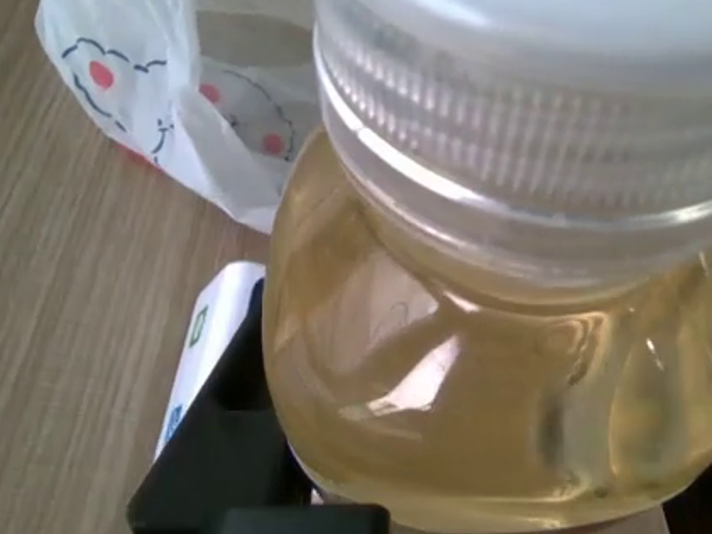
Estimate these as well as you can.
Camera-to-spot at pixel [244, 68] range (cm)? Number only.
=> 35.7
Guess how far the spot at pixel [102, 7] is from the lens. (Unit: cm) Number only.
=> 27.9
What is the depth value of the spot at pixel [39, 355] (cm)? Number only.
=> 25.2
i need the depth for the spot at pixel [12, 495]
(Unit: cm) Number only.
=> 22.9
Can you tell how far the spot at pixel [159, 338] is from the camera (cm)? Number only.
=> 27.6
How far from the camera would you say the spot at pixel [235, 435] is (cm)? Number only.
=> 7.7
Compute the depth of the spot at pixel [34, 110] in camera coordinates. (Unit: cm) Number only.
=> 29.7
